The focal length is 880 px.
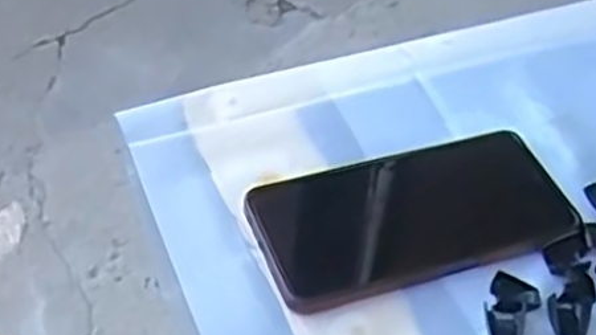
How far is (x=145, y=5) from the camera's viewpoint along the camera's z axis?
4.214ft

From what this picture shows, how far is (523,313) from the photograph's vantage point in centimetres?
43.0

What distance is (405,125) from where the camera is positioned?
510 mm

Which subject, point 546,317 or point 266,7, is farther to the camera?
point 266,7

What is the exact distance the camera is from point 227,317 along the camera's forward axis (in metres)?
0.42

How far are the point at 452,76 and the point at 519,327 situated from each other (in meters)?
0.18

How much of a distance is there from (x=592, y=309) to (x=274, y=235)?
0.16 metres

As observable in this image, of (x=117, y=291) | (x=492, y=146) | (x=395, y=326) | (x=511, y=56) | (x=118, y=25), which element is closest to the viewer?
(x=395, y=326)

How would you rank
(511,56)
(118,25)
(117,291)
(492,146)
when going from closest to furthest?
(492,146)
(511,56)
(117,291)
(118,25)

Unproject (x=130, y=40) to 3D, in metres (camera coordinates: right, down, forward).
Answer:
(-0.237, -0.180, 1.240)

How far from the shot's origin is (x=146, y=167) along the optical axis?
0.47 metres

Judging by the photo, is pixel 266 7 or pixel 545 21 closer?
pixel 545 21

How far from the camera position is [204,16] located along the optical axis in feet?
4.22

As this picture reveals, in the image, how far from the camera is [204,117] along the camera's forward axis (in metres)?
0.51

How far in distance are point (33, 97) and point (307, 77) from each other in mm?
699

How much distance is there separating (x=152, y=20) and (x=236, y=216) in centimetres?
85.9

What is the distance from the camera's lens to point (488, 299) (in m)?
0.43

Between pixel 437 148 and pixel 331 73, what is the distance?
0.08 metres

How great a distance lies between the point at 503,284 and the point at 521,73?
0.16 metres

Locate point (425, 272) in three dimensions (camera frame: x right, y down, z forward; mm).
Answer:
(64, 52, 442)

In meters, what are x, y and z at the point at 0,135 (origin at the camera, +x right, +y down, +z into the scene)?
(-0.370, -0.040, 1.086)

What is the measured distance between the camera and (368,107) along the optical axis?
0.52m

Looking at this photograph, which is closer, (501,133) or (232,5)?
(501,133)
